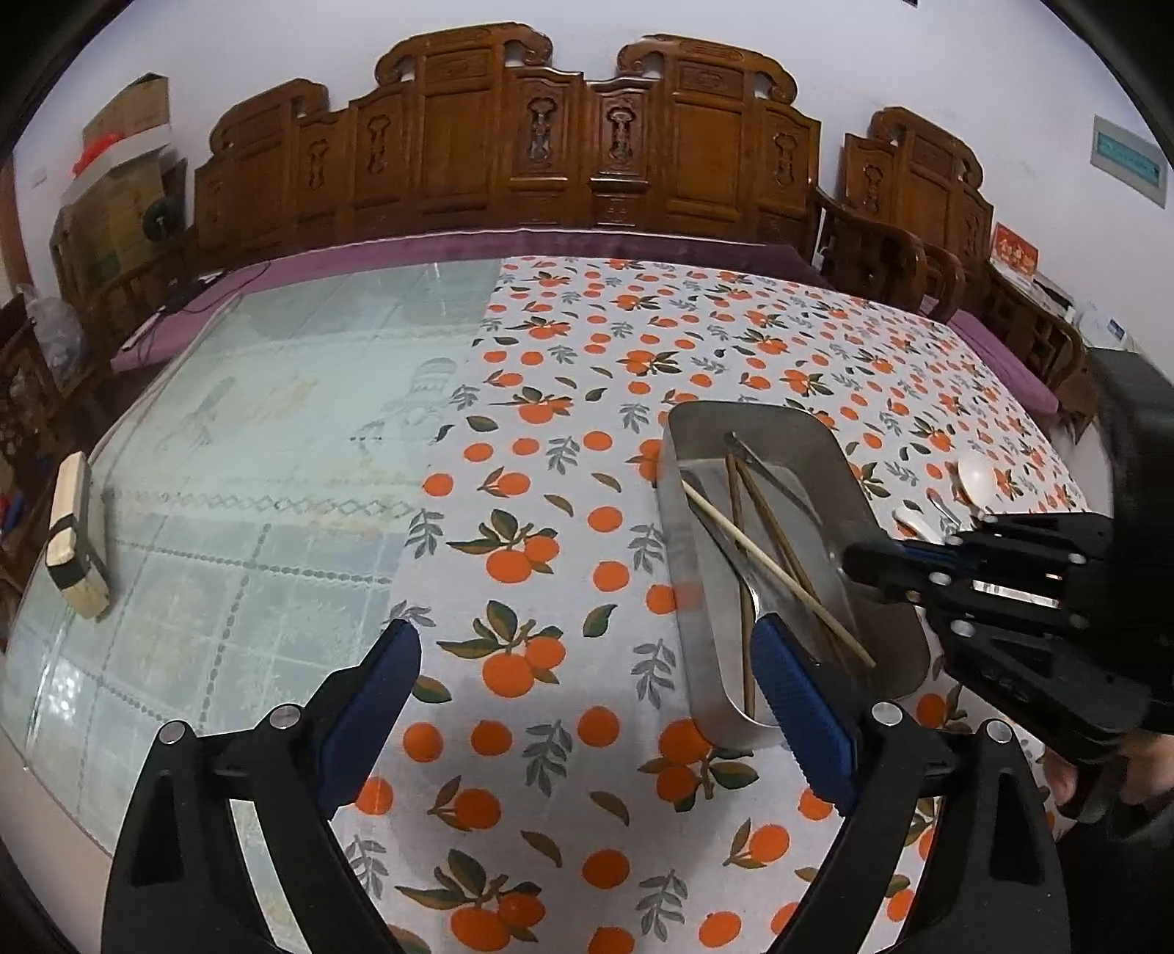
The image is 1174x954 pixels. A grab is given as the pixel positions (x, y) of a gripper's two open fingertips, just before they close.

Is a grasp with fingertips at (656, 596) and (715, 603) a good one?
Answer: Yes

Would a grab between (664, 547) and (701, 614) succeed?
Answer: No

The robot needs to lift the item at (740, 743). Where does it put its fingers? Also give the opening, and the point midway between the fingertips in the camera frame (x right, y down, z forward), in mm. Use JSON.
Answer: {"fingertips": [[657, 601], [709, 586]], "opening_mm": 31, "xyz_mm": [52, 50, 232]}

